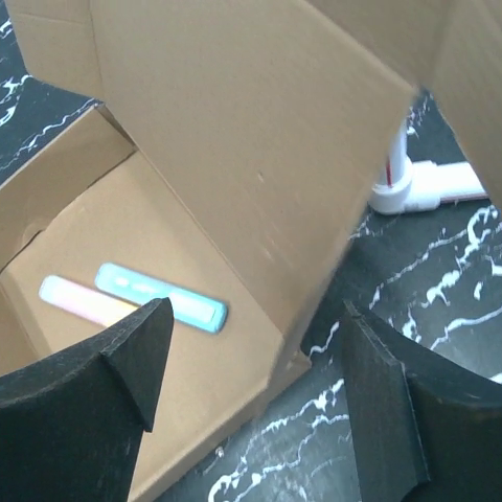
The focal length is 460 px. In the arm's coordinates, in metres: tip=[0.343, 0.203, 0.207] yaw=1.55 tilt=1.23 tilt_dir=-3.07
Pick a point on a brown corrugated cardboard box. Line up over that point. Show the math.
Brown corrugated cardboard box: at (257, 91)
Going straight down, the gripper lands at: (327, 367)
Offset right in the picture ~ 0.000 m
Offset up in the picture ~ 0.092 m
Picture right, in the arm's axes = (cos(yaw), sin(yaw)) = (cos(1.55), sin(1.55)) = (0.021, 1.000)
Picture up, in the arm's axes = (-sin(yaw), cos(yaw)) = (-1.000, 0.021)
Move = offset right * picture right + offset up * picture up = 0.000 * (0.021, 1.000) + 0.092 * (-1.000, 0.021) = (-0.092, 0.002) m
Goal = tip + move = (0.343, 0.203) + (-0.092, 0.002) = (0.251, 0.205) m
Distance to move = sqrt((-0.092)**2 + 0.002**2) = 0.092 m
Already lined up (within 0.02 m)? 0.092 >= 0.02, so no
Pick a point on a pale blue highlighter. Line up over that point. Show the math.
Pale blue highlighter: at (199, 311)
Going straight down, the gripper lands at: (327, 367)
Offset right in the picture ~ -0.092 m
Offset up in the picture ~ 0.042 m
Picture right, in the arm's axes = (cos(yaw), sin(yaw)) = (cos(1.55), sin(1.55)) = (0.021, 1.000)
Picture up, in the arm's axes = (-sin(yaw), cos(yaw)) = (-1.000, 0.021)
Move = offset right * picture right + offset up * picture up = -0.092 * (0.021, 1.000) + 0.042 * (-1.000, 0.021) = (-0.044, -0.091) m
Goal = tip + move = (0.343, 0.203) + (-0.044, -0.091) = (0.299, 0.112) m
Distance to move = sqrt((-0.044)**2 + (-0.091)**2) = 0.101 m
Already lined up (within 0.02 m)? 0.101 >= 0.02, so no
